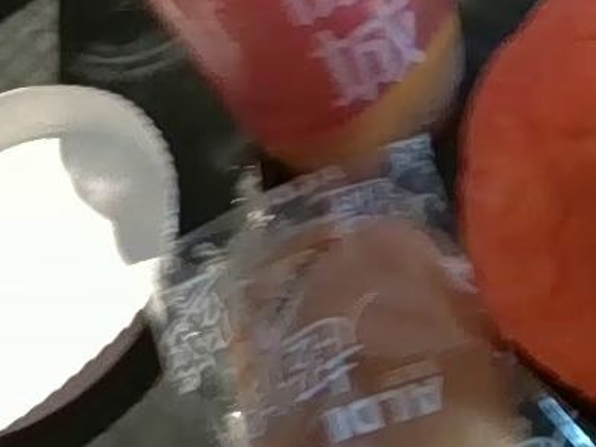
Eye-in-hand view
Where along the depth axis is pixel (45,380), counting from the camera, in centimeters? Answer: 24.1 cm
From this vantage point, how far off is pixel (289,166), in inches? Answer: 10.2 in
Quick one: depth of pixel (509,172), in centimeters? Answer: 16.6 cm
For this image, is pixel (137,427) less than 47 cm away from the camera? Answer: yes
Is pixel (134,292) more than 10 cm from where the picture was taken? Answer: yes
